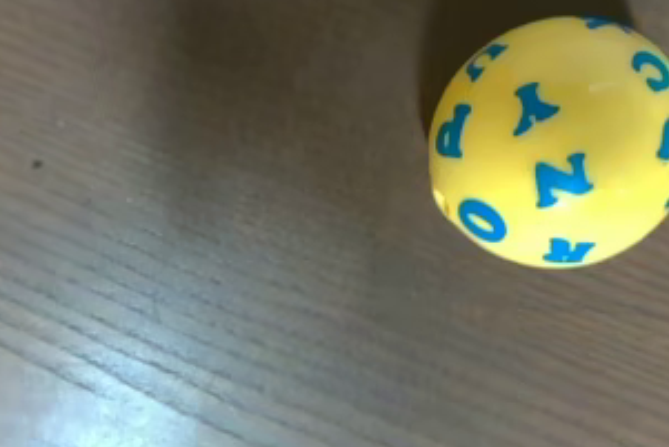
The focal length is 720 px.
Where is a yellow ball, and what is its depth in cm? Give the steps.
Position in the image: (561, 123)
Endpoints: (470, 236), (657, 49)
Apparent size = √((657 - 470)² + (236 - 49)²) = 264 px
True size ≈ 6.2 cm
Distance from the camera = focal length × true size / apparent size = 720 × 6.2 / 264 = 16.9 cm
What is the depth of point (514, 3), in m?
0.224
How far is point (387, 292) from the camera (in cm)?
23.2
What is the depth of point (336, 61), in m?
0.226
